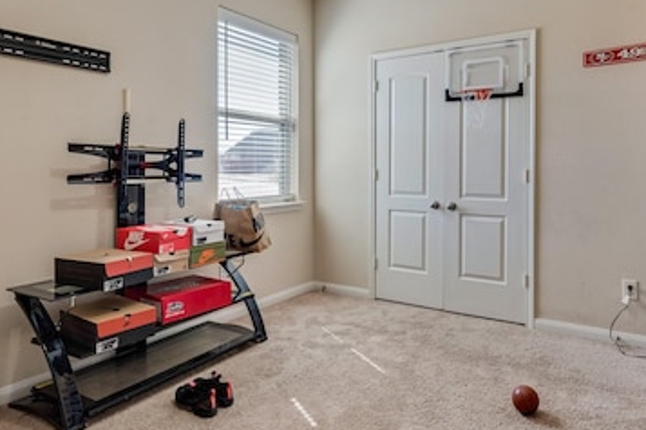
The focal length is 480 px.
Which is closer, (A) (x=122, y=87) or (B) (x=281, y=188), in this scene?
(A) (x=122, y=87)

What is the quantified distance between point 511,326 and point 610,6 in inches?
93.4

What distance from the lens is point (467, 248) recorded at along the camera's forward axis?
3766 millimetres

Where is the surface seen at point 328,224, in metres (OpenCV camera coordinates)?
(0.08, 0.07, 4.56)

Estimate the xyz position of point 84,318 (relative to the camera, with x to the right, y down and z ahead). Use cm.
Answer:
(-114, 49, 252)

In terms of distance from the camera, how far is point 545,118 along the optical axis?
3.29 m

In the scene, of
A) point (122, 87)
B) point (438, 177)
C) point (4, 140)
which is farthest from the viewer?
point (438, 177)

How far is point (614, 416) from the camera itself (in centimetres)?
227

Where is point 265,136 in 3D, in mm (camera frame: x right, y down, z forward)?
(-478, -699, 4131)

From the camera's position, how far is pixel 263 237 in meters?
3.51

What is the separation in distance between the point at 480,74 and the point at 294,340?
2.40 m

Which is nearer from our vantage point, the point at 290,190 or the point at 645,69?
the point at 645,69

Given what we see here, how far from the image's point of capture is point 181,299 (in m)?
2.81

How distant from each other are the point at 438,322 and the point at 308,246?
1463mm

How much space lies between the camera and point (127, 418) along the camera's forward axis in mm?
2472

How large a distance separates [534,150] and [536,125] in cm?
19

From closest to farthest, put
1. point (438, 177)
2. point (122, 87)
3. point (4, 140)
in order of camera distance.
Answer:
point (4, 140) → point (122, 87) → point (438, 177)

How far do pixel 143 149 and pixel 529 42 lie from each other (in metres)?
2.76

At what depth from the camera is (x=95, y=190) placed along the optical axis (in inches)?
115

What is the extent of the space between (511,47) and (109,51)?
9.04ft

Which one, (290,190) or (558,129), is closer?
(558,129)

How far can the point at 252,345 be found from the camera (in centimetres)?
330

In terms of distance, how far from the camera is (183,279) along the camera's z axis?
10.5 feet
